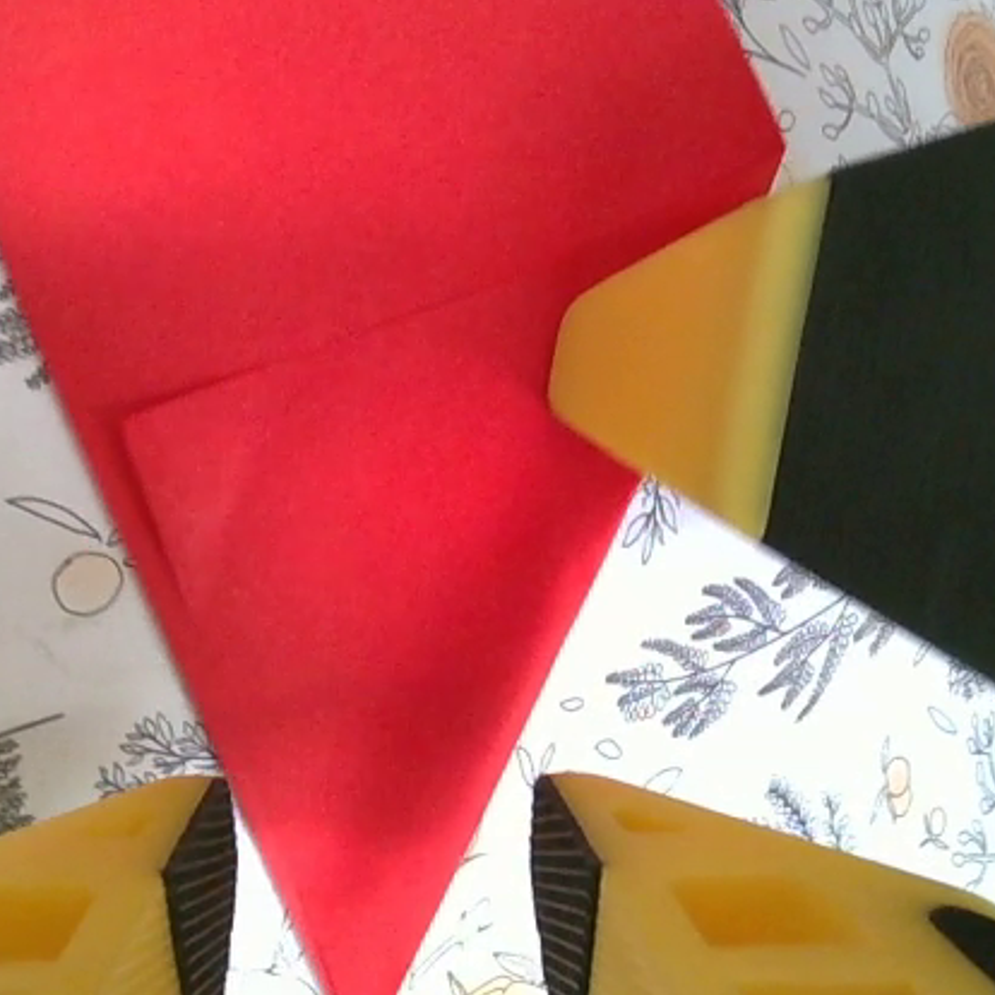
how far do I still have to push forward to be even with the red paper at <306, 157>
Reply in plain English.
2.6 inches in the pointing direction.
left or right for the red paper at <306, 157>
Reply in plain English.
I'm going with left.
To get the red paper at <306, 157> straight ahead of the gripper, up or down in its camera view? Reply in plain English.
Up.
